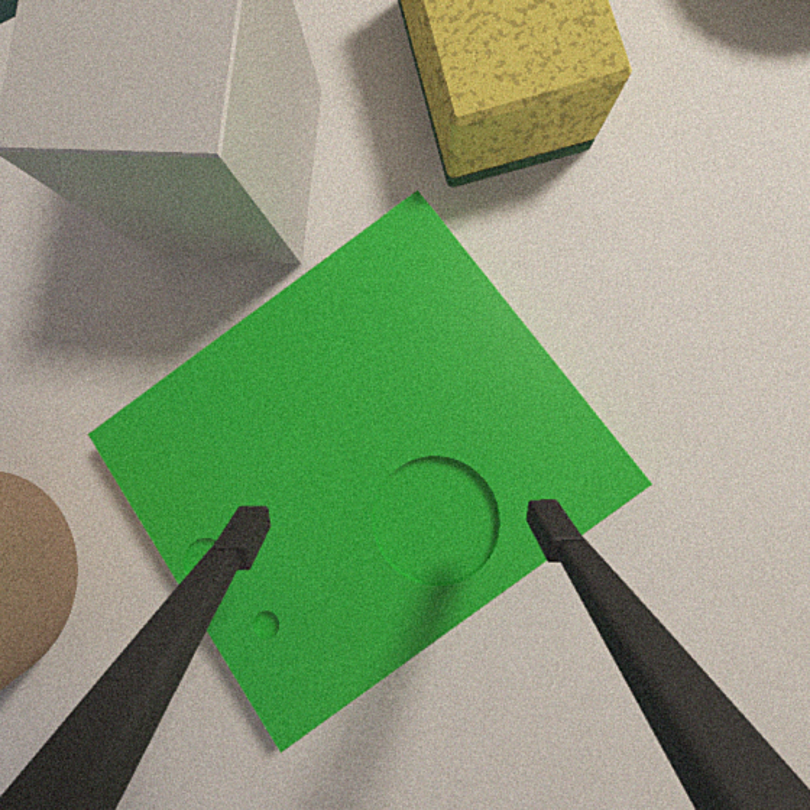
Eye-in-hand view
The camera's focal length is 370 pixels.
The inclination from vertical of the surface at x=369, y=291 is 90°.
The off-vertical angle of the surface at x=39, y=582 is 9°.
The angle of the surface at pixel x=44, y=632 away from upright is 10°.
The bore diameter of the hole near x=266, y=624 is 0.011m.
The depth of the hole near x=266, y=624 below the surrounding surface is 0.004m.
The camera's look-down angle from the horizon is 84°.
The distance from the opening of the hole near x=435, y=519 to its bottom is 0.004m.
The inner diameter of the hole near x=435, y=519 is 0.051m.
